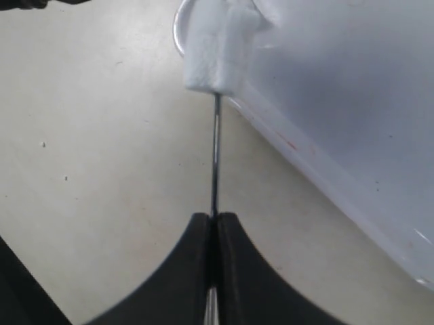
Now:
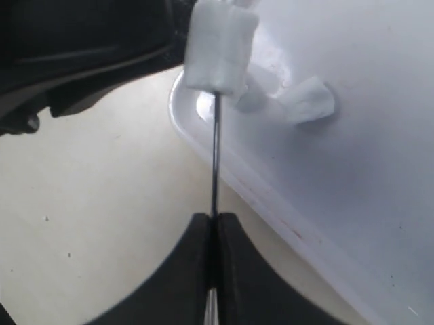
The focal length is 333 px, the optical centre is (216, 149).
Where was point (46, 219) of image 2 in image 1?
[43, 145]
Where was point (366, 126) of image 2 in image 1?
[367, 42]
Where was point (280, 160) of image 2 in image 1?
[281, 79]
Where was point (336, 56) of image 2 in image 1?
out of view
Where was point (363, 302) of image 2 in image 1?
[350, 204]
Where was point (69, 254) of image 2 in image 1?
[66, 178]
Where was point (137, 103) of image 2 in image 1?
[140, 27]
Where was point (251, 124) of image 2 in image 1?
[255, 45]
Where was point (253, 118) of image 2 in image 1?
[258, 38]
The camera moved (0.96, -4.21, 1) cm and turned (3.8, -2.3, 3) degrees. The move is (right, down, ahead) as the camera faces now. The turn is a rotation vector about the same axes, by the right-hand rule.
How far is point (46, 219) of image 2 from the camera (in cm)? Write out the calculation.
Match in image 1: (43, 145)
Lens distortion: small
Corrected for the turn = (43, 145) rotated by (-3.8, 2.3, -3) degrees = (60, 176)
Shift in y = 176 - 219 = -43 px
Pixels from centre = 176 - 149 = 27 px
Depth = (focal length * move down - pixels from centre * move ahead) / shift = (333 * (-4.21) - 27 * 1) / (-43) = (-1401.93 - 27) / (-43) = -1428.93 / (-43) = 33.2 cm
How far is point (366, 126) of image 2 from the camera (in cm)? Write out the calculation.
Match in image 1: (367, 42)
Lens distortion: small
Corrected for the turn = (367, 42) rotated by (-3.8, 2.3, -3) degrees = (375, 56)
Shift in y = 56 - 126 = -70 px
Pixels from centre = 56 - 149 = -93 px
Depth = (focal length * move down - pixels from centre * move ahead) / shift = (333 * (-4.21) - (-93) * 1) / (-70) = (-1401.93 - (-93)) / (-70) = -1308.93 / (-70) = 18.7 cm
